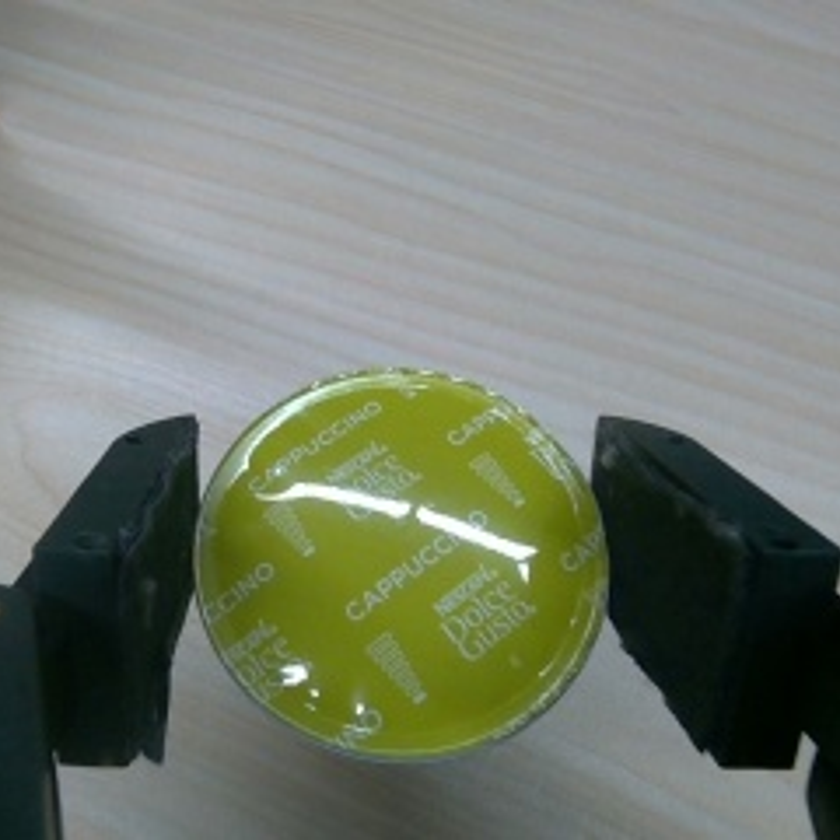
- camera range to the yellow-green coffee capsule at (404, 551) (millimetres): 87
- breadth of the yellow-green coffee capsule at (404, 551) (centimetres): 5
